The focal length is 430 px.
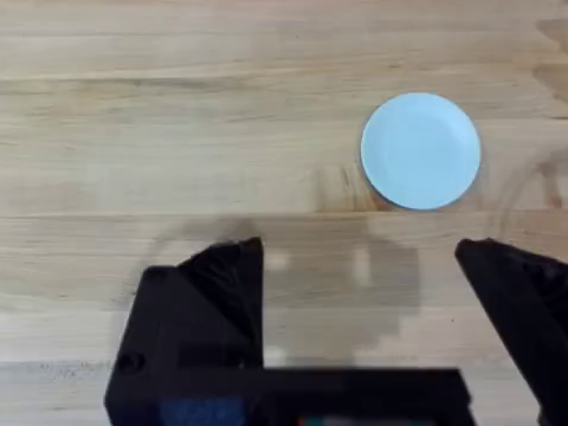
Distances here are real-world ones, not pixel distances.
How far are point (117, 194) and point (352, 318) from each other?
25.7 centimetres

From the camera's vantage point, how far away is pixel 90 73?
426mm

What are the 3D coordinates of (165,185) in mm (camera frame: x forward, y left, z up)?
(418, 117, 27)

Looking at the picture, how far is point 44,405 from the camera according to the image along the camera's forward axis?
39.3 centimetres

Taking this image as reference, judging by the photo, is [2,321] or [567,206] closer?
[2,321]

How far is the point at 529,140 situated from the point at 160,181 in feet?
1.200

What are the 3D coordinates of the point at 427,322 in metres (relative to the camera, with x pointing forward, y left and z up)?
(0.415, -0.136, -0.104)

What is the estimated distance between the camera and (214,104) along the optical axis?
42.8cm

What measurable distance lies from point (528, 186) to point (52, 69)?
486 mm

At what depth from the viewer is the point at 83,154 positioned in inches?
16.44

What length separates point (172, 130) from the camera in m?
0.424

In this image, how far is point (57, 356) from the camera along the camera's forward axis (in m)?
0.397

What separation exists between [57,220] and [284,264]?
0.739ft

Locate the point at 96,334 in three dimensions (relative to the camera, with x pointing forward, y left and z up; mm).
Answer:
(401, 179, -115)

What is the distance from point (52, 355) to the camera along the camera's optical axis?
39.7cm

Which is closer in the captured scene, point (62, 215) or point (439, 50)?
point (62, 215)

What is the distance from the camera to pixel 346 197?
1.392ft

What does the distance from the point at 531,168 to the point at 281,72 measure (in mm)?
264

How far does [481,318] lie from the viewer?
16.45 inches

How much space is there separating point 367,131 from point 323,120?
0.044m
